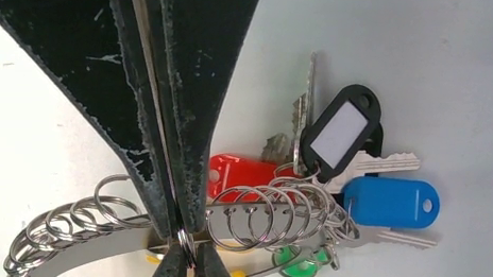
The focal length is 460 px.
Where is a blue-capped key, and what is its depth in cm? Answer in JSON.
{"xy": [386, 202], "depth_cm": 19.8}
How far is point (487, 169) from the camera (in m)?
0.212
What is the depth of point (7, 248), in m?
0.230
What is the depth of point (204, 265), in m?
0.123
